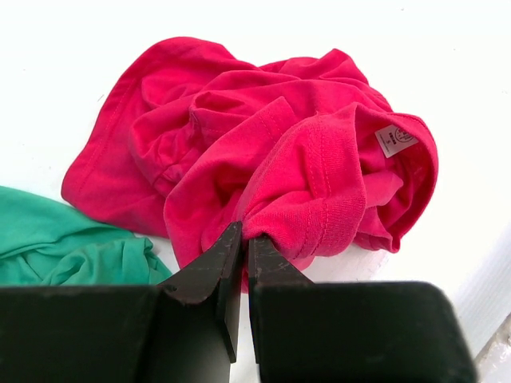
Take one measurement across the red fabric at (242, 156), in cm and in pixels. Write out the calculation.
Real size ~ 31.8 cm
Edge pixels: (87, 144), (436, 172)
Apparent size = sqrt((436 - 87)**2 + (172 - 144)**2) = 350 px
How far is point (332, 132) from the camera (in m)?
0.145
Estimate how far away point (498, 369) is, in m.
0.254
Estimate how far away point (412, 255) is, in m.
0.273
